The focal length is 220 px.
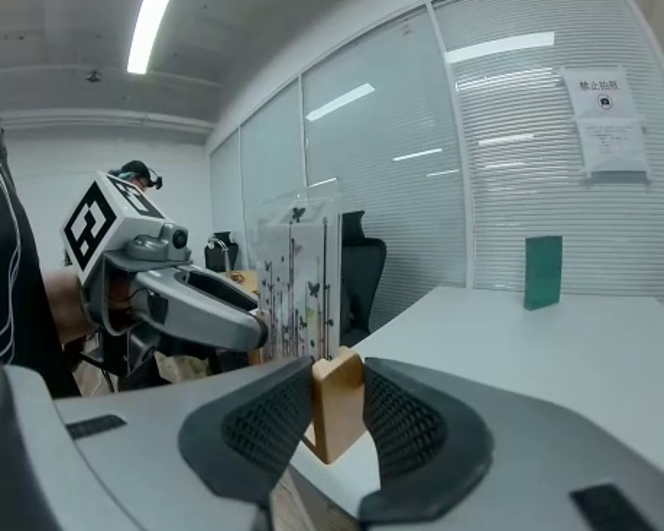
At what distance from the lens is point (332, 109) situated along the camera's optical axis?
1320 millimetres

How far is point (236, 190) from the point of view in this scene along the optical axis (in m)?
2.398

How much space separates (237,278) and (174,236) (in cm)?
166.3

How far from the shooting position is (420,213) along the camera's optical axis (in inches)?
42.27

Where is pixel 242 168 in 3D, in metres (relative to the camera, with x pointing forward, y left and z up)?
(2.240, 1.015, 1.079)

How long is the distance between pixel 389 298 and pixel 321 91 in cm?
154.3

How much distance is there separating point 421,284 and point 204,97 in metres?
3.869

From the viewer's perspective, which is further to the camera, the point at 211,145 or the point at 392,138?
the point at 211,145

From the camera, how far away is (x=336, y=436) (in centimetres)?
11.2

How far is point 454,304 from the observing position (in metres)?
0.790

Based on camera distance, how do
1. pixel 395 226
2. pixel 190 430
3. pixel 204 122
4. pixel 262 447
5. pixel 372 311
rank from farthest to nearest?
pixel 204 122
pixel 372 311
pixel 395 226
pixel 262 447
pixel 190 430

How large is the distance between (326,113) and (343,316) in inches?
53.78

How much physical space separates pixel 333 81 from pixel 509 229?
1.473m

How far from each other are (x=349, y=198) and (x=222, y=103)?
2.690 meters

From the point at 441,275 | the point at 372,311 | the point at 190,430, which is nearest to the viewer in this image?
the point at 190,430

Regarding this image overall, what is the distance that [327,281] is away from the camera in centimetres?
10.7

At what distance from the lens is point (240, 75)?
6.670ft

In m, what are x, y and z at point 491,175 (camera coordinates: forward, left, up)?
(0.808, -0.720, 0.402)

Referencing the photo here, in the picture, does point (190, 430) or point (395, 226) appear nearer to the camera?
point (190, 430)

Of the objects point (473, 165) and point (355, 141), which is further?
point (355, 141)

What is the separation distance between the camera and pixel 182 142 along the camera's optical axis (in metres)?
2.720

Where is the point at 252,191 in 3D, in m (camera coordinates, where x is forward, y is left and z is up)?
(2.140, 0.832, 0.761)

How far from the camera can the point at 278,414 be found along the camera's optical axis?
83 mm
